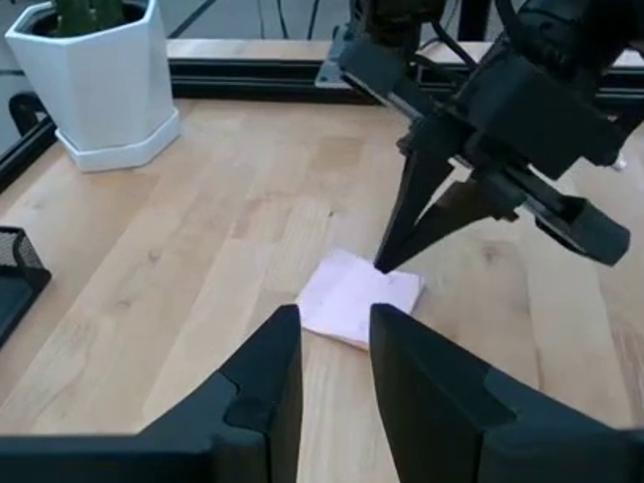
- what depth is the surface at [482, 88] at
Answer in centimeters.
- 24.2 cm
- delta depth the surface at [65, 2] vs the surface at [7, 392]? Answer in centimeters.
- 9.9 cm
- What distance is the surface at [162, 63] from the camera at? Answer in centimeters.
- 49.2 cm
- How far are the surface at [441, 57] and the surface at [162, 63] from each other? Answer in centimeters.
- 34.4 cm
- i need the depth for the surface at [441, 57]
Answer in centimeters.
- 64.0 cm
